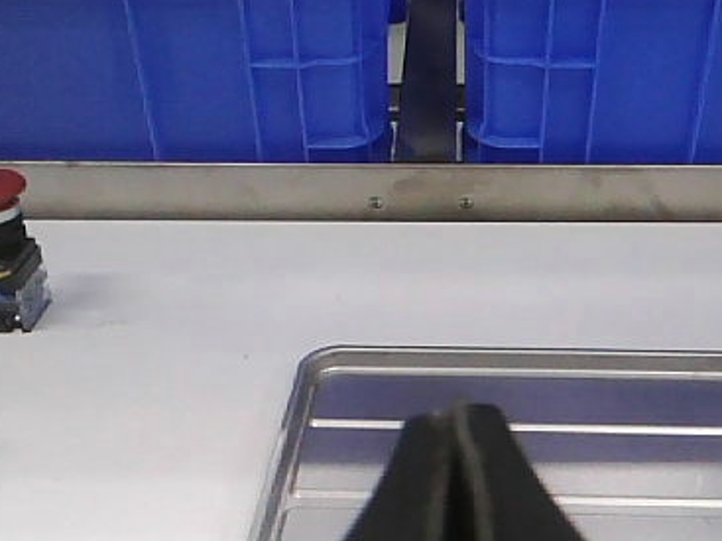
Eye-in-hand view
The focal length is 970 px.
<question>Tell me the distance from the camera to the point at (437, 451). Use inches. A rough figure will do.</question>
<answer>4</answer>
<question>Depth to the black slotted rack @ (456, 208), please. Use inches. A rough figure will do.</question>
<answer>Not in frame</answer>
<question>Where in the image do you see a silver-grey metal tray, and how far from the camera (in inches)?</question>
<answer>(591, 471), 15 inches</answer>
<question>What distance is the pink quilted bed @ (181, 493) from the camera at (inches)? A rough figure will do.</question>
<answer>Not in view</answer>
